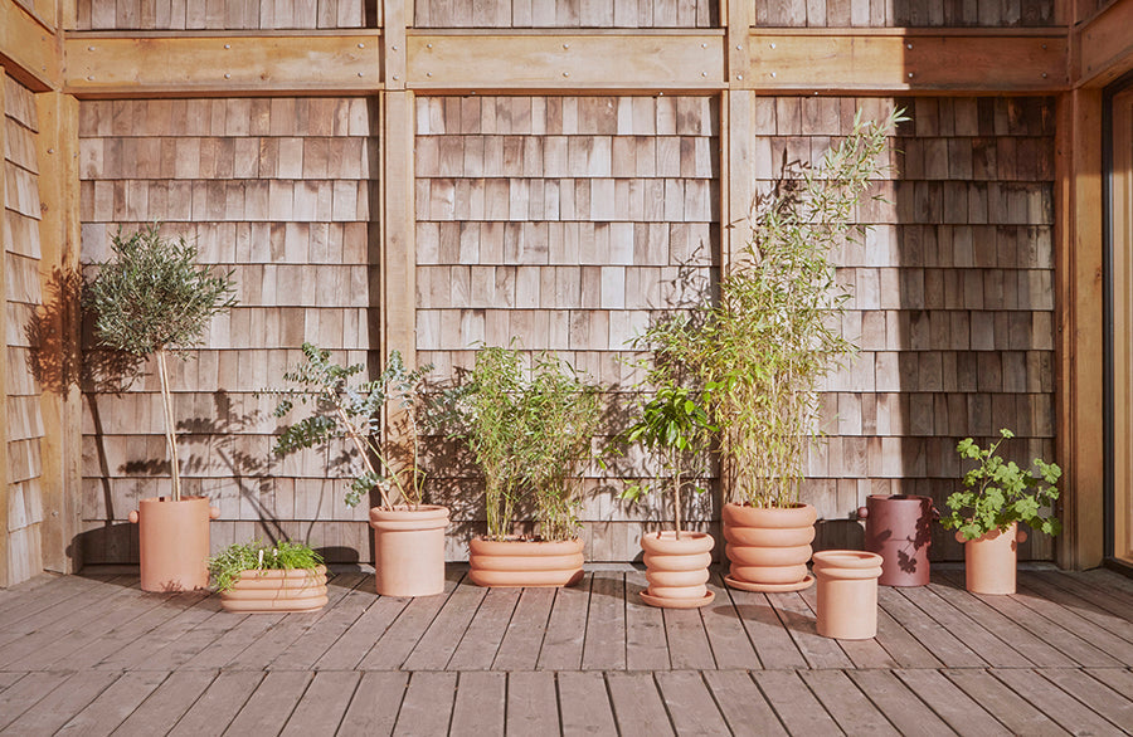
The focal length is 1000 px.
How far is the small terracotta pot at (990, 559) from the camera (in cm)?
414.8
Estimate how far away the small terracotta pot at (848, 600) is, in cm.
342.6
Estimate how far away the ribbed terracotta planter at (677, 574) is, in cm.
390.6
